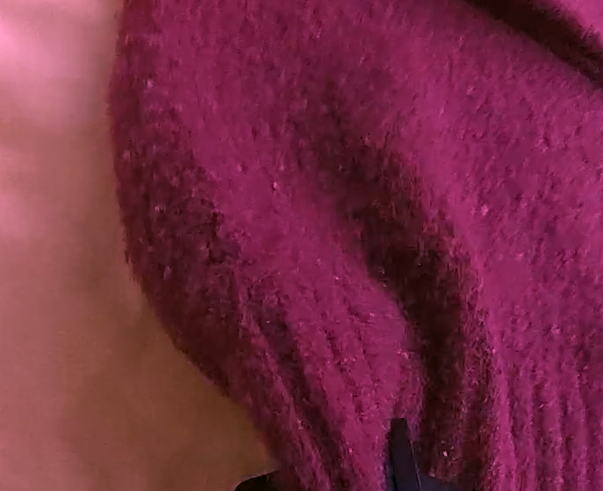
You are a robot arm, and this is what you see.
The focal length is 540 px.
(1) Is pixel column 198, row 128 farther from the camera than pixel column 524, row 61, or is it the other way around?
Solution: pixel column 524, row 61
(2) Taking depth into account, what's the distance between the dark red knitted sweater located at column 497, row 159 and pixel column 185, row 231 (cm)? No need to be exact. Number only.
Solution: 12
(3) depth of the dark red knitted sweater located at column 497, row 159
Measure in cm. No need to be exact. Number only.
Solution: 18
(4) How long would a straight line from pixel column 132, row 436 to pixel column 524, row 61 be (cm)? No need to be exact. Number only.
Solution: 21
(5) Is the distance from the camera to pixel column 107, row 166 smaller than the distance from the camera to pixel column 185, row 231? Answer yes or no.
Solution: No
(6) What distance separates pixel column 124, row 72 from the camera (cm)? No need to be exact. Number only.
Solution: 14
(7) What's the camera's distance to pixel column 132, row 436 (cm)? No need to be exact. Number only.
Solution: 12
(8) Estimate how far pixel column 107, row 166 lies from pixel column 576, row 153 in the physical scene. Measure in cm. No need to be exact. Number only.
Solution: 18
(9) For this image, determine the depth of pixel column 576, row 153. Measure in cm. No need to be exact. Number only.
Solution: 20
